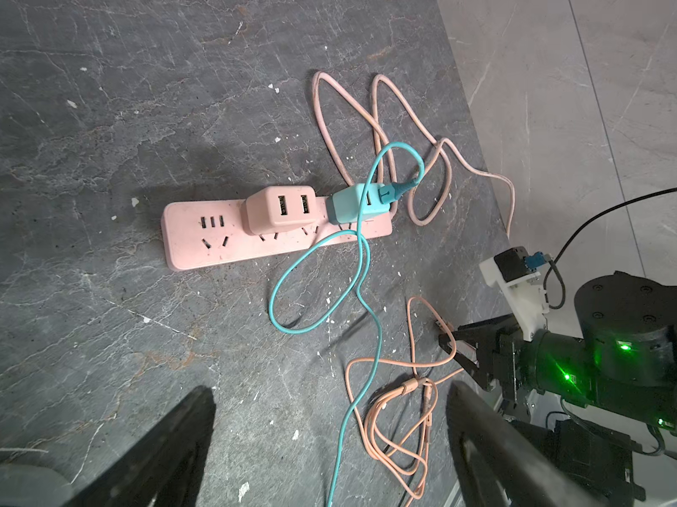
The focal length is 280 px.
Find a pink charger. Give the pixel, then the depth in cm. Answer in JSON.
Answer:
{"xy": [280, 211], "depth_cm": 18.7}

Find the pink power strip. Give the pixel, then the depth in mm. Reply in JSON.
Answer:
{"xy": [206, 245], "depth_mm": 197}

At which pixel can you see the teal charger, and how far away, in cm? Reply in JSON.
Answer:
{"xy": [349, 208], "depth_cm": 24.6}

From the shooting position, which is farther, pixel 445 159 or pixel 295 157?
pixel 445 159

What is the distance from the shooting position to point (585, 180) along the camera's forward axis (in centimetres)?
55.0

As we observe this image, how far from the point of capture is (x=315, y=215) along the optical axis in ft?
0.670

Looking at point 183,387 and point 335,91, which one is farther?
point 335,91

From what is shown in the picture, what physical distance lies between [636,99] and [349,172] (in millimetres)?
516

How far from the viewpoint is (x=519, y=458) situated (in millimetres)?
66

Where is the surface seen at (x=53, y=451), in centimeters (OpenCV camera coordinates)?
(-16.0, 10.4, 15.8)

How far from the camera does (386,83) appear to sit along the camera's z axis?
406 mm

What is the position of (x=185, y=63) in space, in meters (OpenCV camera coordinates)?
(-0.129, -0.151, 0.229)

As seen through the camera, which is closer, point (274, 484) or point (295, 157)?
point (274, 484)

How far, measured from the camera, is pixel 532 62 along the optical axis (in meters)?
0.544

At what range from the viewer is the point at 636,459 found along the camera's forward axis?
1.086 feet

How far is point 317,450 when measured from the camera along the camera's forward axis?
263 mm

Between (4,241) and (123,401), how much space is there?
0.363 ft

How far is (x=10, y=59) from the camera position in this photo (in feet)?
0.534

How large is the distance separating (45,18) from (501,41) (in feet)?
2.275

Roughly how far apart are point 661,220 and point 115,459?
778 mm
